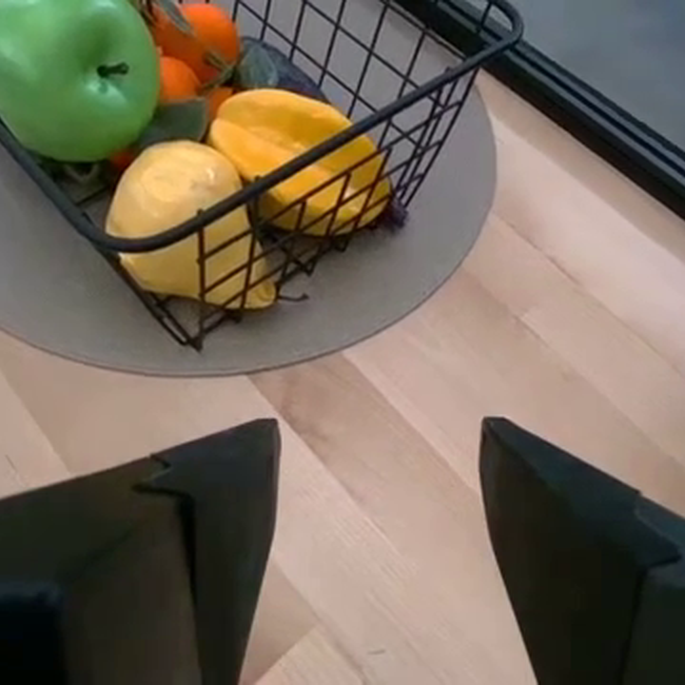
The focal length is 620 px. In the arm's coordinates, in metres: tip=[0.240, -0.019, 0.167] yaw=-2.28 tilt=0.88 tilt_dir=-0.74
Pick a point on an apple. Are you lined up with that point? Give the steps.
Apple: pixel (65, 75)
Going straight down, the gripper lands at: (335, 592)
Offset right in the picture ≈ -0.122 m
Offset up in the picture ≈ 0.194 m
Picture right, in the arm's axes = (cos(yaw), sin(yaw)) = (cos(-2.28), sin(-2.28)) = (-0.651, -0.759)
Picture up, in the arm's axes = (-sin(yaw), cos(yaw)) = (0.759, -0.651)
Move = offset right × picture right + offset up × picture up = -0.122 × (-0.651, -0.759) + 0.194 × (0.759, -0.651) = (0.227, -0.034) m
Target = tip + move = (0.240, -0.019) + (0.227, -0.034) = (0.467, -0.053) m
Length of the move = √(0.227² + (-0.034)²) = 0.230 m
Lined up (within 0.02 m)? 0.230 ≥ 0.02, so no
